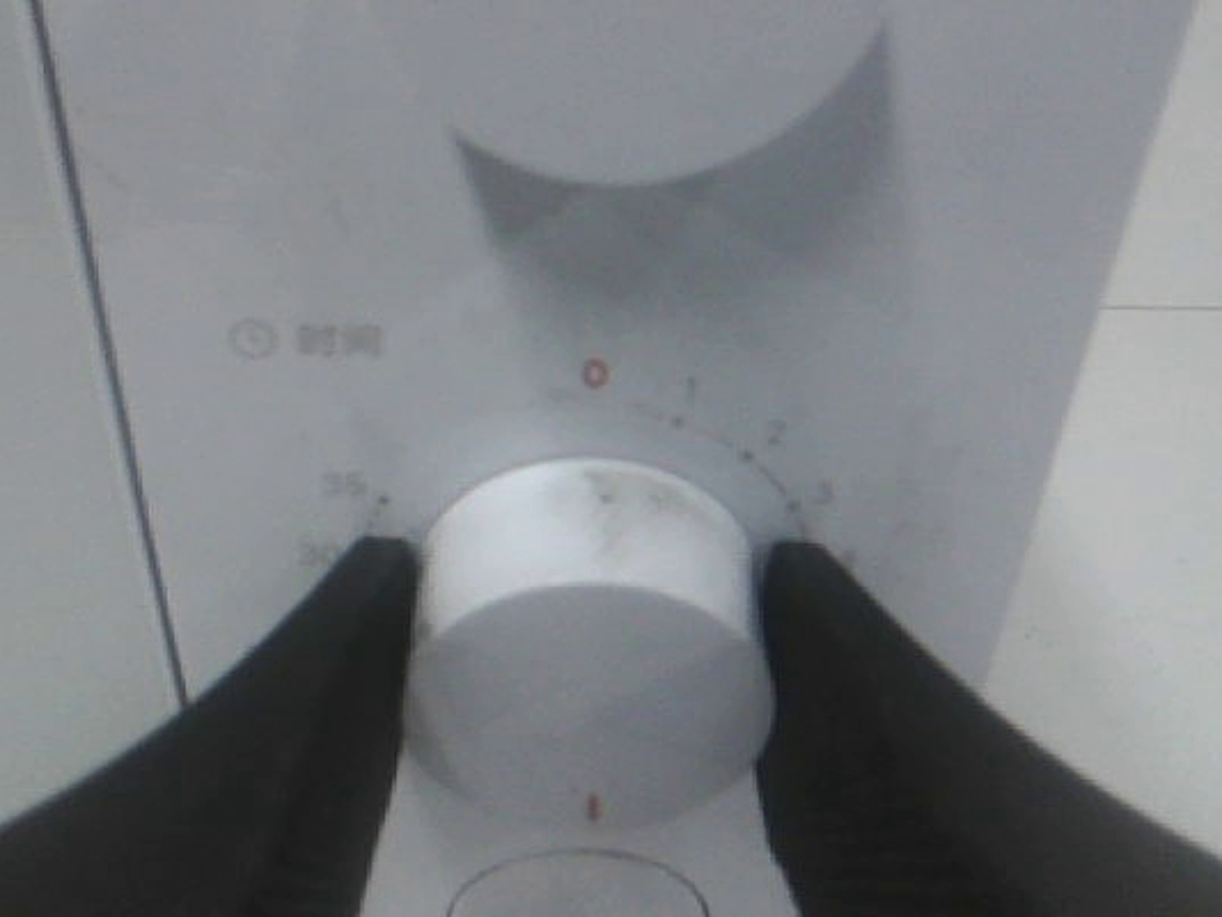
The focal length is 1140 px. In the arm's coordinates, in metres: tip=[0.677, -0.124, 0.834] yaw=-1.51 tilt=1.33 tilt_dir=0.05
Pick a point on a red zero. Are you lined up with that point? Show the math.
Red zero: at (592, 377)
Spot straight below the gripper: (587, 623)
Offset right in the picture ≈ 0.000 m
Offset up in the picture ≈ 0.006 m
Picture right, in the arm's axes = (cos(yaw), sin(yaw)) = (cos(-1.51), sin(-1.51)) = (0.061, -0.998)
Picture up, in the arm's axes = (-sin(yaw), cos(yaw)) = (0.998, 0.061)
Move = offset right × picture right + offset up × picture up = 0.000 × (0.061, -0.998) + 0.006 × (0.998, 0.061) = (0.006, 0.000) m
Target = tip + move = (0.677, -0.124) + (0.006, 0.000) = (0.683, -0.124) m
Length of the move = √(0.006² + 0.000²) = 0.006 m
Lined up (within 0.02 m)? 0.006 < 0.02, so yes
